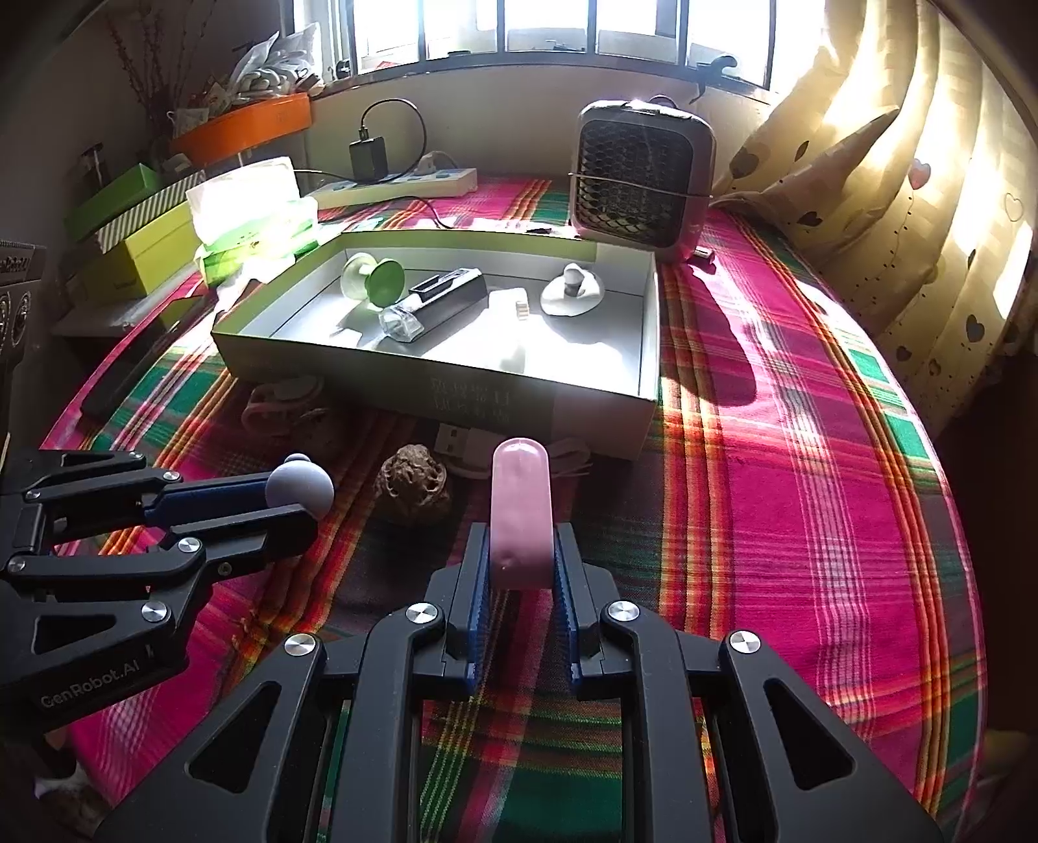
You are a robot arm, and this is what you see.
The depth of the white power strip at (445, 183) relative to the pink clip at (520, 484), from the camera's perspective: farther.
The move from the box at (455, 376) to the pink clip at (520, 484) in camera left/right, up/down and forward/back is 25mm right, 37mm down and 35mm back.
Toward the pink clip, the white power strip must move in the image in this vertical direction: down.
